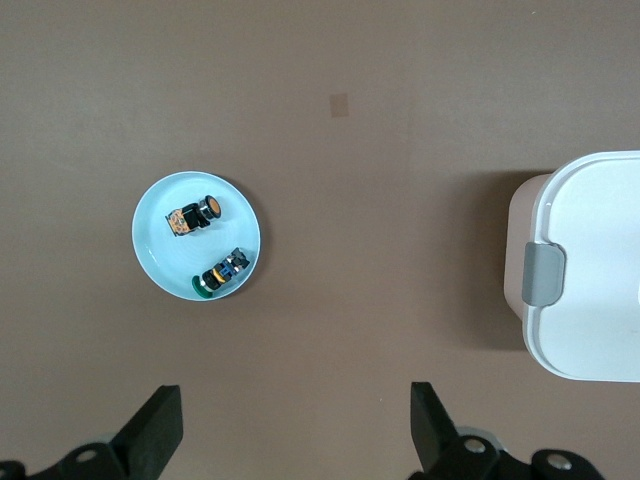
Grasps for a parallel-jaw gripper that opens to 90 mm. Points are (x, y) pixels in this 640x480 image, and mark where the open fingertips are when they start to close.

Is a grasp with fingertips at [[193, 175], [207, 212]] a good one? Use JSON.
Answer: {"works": false, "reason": "finger_hits_object"}

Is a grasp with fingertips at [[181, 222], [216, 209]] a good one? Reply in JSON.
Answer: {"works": false, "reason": "too_narrow"}

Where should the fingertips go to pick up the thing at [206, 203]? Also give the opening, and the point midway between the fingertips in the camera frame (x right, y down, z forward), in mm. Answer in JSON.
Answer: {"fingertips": [[190, 197], [207, 234]], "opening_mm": 57, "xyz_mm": [-176, -40, 549]}

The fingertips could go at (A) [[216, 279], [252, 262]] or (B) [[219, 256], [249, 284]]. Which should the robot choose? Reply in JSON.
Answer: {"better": "B", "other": "too_narrow"}

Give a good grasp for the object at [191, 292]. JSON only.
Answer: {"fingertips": [[208, 261], [226, 300]]}

